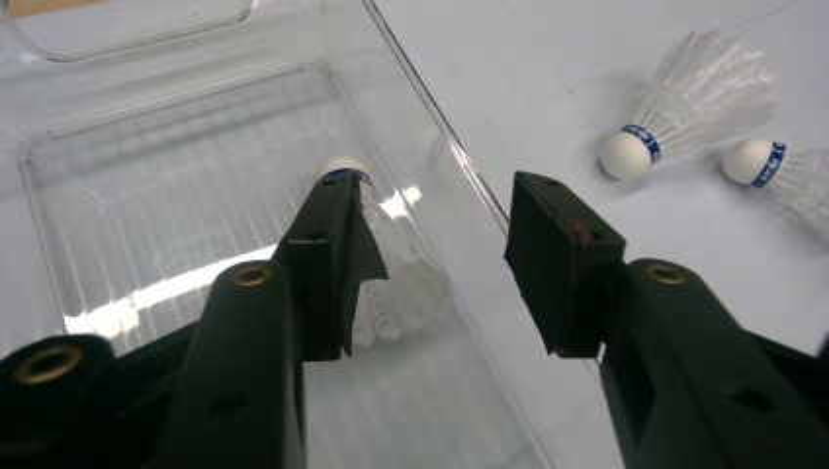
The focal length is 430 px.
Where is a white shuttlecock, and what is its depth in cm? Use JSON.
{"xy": [708, 102], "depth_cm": 21.1}
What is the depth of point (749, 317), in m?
0.217
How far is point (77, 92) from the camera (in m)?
0.210
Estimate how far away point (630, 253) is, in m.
0.221
